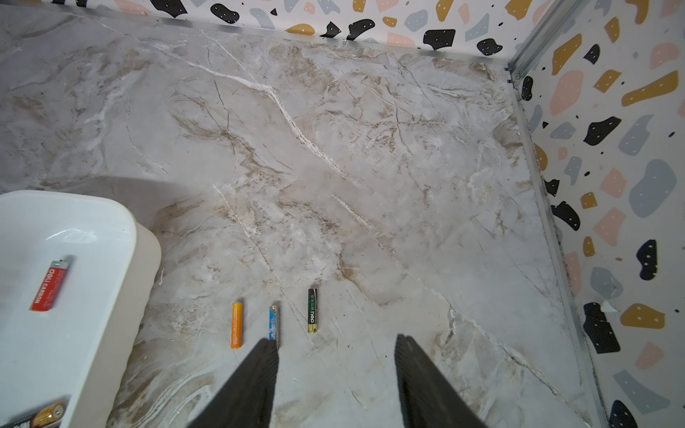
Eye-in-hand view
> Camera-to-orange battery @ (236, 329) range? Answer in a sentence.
The orange battery @ (236, 329) is at a depth of 25.6 cm.
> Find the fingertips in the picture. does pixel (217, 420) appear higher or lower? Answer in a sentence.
In the picture, pixel (217, 420) appears lower than the fingertips.
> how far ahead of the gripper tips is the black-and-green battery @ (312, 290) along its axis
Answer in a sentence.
Ignoring sideways offset, the black-and-green battery @ (312, 290) is ahead of the fingertips along the tool axis by 14.7 cm.
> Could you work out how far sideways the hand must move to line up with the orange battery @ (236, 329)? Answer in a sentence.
Relative to the jaws, the side-to-side position of the orange battery @ (236, 329) is 10.9 cm left.
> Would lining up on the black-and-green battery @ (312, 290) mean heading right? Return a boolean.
false
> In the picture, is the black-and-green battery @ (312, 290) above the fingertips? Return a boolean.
True.
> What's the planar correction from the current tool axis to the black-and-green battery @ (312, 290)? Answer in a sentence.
The alignment correction needed for the black-and-green battery @ (312, 290) in the gripper's own frame is 3.0 cm left and 11.0 cm down.
